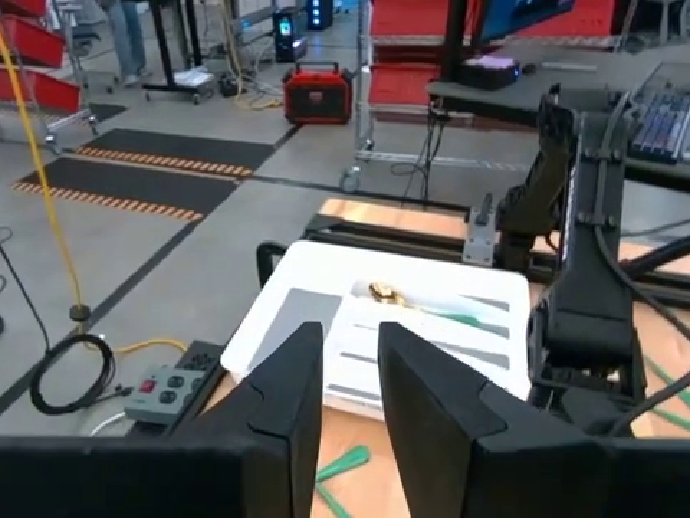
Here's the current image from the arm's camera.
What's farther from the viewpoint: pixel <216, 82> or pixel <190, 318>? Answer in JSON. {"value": "pixel <216, 82>"}
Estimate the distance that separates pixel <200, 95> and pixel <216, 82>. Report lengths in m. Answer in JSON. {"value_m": 0.28}
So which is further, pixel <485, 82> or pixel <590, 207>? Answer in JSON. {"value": "pixel <485, 82>"}
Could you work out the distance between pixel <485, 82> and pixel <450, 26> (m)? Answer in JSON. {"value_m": 0.17}
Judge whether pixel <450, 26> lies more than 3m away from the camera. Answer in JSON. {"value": false}
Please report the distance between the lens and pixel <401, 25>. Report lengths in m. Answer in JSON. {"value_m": 2.39}
